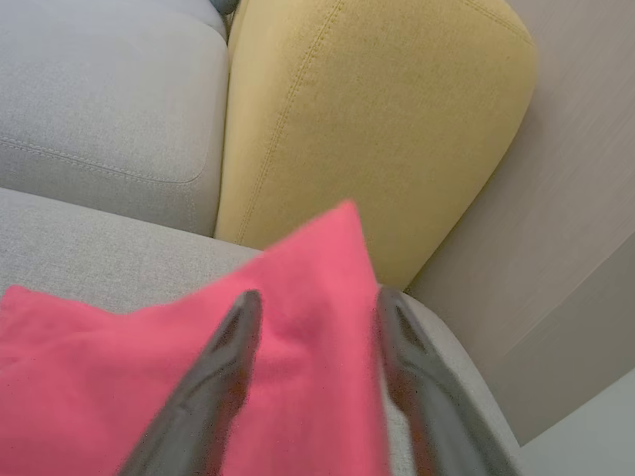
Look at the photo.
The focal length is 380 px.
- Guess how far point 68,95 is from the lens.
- ~0.512 m
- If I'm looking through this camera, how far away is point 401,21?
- ~0.383 m
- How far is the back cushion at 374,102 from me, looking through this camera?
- ~0.413 m
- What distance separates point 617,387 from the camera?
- ~0.546 m
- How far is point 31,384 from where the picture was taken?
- ~0.152 m
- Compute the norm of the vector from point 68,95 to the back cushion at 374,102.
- ~0.407 m
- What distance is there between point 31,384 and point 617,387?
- ~0.715 m
